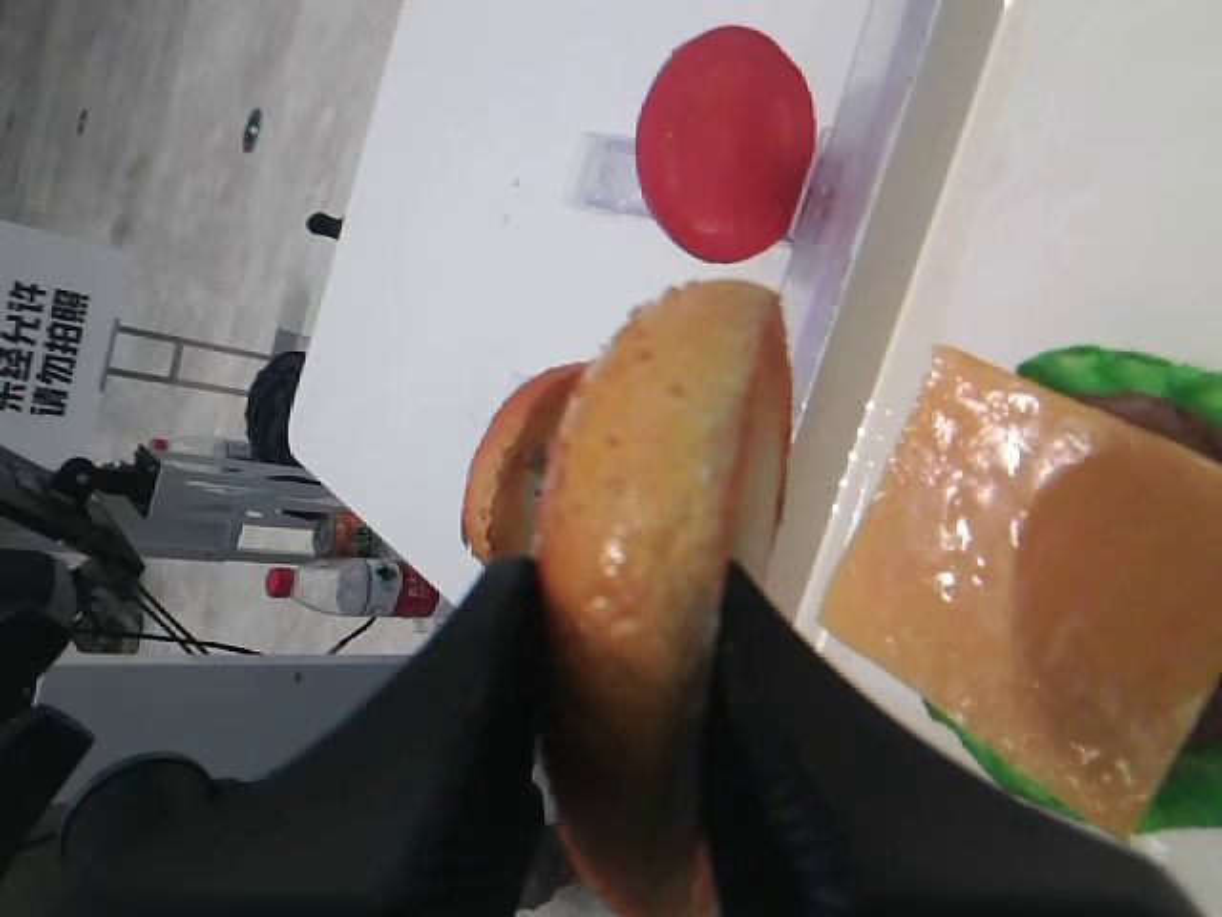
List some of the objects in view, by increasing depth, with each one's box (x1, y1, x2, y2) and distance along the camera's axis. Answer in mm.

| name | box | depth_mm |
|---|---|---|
| orange cheese slice | [821, 348, 1222, 831] | 214 |
| green lettuce | [1018, 346, 1222, 430] | 256 |
| white tray | [796, 2, 1222, 913] | 289 |
| red tomato slice | [636, 27, 815, 264] | 328 |
| clear plastic piece | [567, 134, 649, 218] | 469 |
| white tray | [290, 0, 997, 600] | 555 |
| plastic bottle | [265, 558, 453, 617] | 1127 |
| plastic bottle | [149, 434, 252, 460] | 1499 |
| white paper sign | [0, 222, 128, 470] | 2736 |

